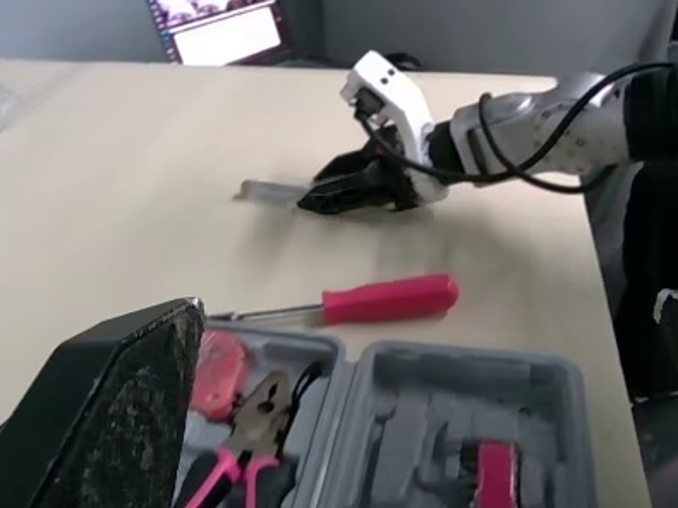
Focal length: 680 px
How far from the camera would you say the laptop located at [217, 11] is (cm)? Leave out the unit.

118.9

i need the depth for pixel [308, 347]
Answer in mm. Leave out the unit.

379

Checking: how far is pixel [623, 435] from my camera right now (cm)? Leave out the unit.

33.9

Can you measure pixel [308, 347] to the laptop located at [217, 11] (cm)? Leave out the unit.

95.9

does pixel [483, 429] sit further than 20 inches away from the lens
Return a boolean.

False

